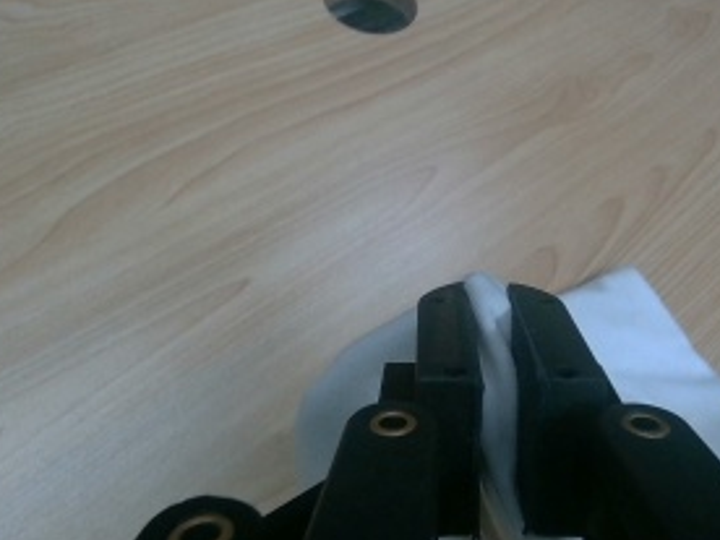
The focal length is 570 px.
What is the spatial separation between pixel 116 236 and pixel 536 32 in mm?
238

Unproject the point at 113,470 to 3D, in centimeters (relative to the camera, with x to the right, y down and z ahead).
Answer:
(-7.9, 6.6, 19.3)

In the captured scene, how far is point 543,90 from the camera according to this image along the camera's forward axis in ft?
0.949

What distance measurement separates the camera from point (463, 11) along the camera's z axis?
310 millimetres

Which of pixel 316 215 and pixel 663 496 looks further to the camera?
pixel 316 215

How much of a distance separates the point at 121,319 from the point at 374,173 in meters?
0.118

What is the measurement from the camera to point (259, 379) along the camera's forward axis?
0.210 meters

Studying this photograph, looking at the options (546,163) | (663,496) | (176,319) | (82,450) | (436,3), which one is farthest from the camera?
(436,3)

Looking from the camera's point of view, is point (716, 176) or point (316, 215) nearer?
point (316, 215)

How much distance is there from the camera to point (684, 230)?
0.256m

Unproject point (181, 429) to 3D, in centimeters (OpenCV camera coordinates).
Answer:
(-6.0, 5.4, 20.0)

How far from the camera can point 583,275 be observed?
0.790 ft

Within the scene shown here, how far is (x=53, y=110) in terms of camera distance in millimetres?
256

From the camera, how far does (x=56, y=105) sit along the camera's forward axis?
0.845ft

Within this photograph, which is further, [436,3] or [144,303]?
[436,3]

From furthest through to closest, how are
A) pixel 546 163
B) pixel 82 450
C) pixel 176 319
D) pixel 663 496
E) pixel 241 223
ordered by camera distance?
1. pixel 546 163
2. pixel 241 223
3. pixel 176 319
4. pixel 82 450
5. pixel 663 496

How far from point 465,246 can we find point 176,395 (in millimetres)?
127

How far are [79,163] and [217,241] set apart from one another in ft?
0.217

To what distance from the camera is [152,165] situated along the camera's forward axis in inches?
9.76

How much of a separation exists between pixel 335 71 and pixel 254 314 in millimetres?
131

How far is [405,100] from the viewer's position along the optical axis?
0.277 meters

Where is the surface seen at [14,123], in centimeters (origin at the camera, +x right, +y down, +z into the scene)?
(-14.0, -6.0, 25.2)

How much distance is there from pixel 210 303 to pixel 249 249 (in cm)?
2.7
